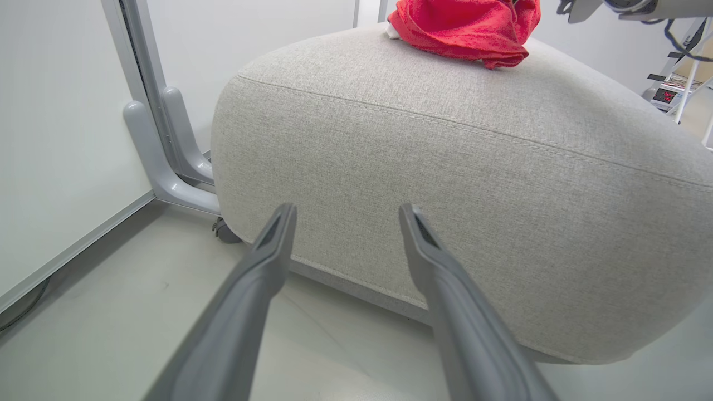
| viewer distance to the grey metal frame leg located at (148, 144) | 47.2 cm |
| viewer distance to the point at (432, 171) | 23.9 cm |
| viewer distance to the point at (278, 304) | 43.7 cm |
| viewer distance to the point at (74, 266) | 45.1 cm |
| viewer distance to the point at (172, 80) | 49.8 cm |
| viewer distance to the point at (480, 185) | 22.9 cm |
